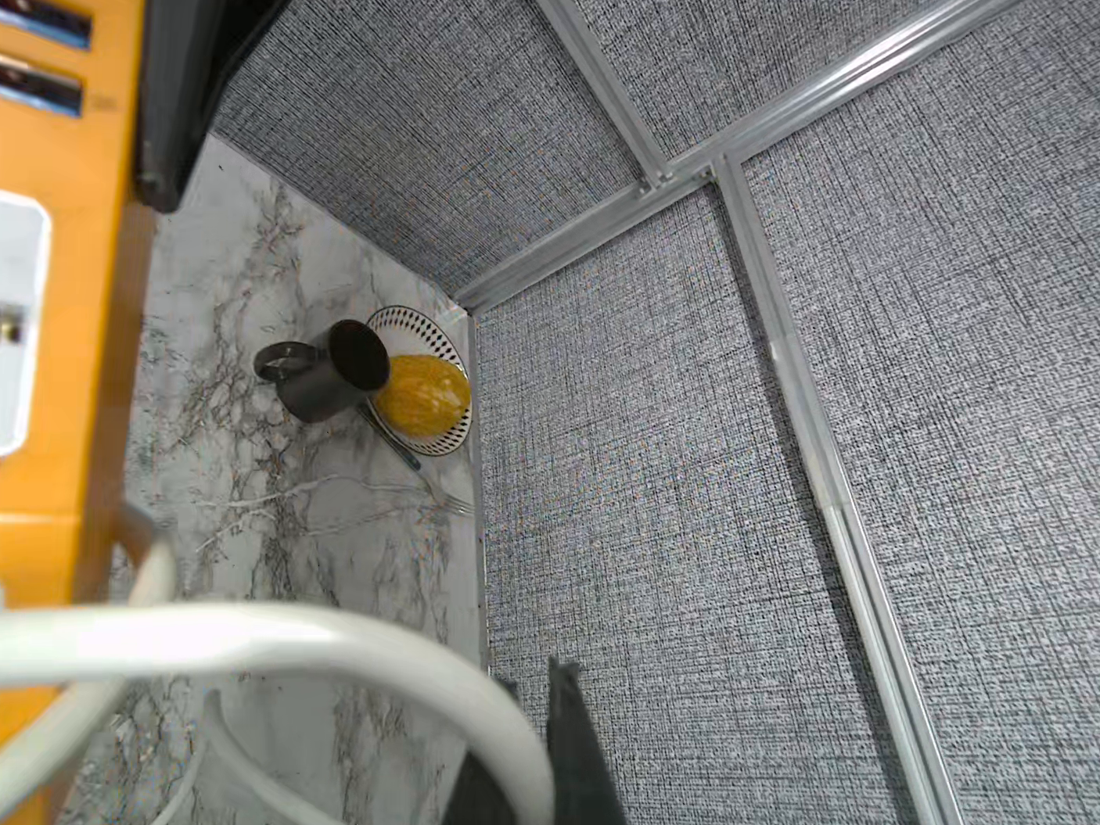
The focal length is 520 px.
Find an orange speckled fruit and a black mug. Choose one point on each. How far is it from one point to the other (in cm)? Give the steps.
Orange speckled fruit: at (425, 397), depth ≈ 67.3 cm
Black mug: at (326, 374), depth ≈ 54.0 cm
Offset across the image ≈ 7.6 cm
Depth offset = 67.3 - 54.0 = 13.3 cm
Total distance = √(offset across the image² + depth offset²) = √(7.6² + 13.3²) = 15.3 cm
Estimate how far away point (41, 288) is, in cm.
8.6
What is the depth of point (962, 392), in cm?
52.3
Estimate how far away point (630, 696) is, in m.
0.637
